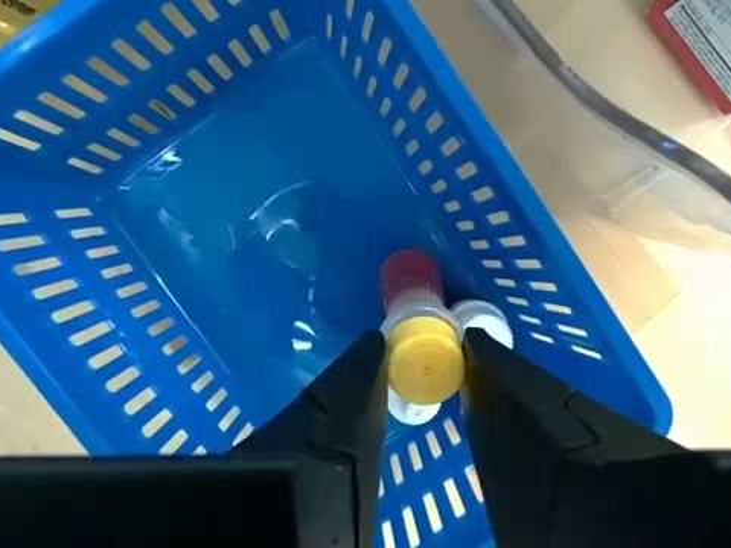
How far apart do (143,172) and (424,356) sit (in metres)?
0.113

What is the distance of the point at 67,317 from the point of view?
0.409ft

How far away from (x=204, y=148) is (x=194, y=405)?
7.9 centimetres

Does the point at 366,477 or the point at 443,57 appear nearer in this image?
the point at 366,477

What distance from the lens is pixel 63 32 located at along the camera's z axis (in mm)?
105

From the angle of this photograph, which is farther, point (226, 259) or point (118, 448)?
point (226, 259)

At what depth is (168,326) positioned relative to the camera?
0.155 metres

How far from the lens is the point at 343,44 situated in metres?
0.141

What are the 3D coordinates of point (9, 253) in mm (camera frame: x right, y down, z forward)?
(-85, -5, 121)

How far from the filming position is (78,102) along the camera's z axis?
0.406ft

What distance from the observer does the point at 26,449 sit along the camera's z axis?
171mm

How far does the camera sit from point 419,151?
14.1 centimetres

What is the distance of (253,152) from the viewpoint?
0.158 m

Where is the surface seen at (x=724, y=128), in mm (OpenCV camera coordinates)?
(119, -48, 157)

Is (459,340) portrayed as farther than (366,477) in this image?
Yes

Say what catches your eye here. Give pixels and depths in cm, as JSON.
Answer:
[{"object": "yellow-capped bottle", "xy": [422, 366], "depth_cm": 9.9}, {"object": "red-capped bottle", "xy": [411, 282], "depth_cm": 13.7}, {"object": "blue basket", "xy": [86, 259], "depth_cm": 14.2}]

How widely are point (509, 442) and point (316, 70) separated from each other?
12.5 cm

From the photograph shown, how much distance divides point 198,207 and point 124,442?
0.074 meters
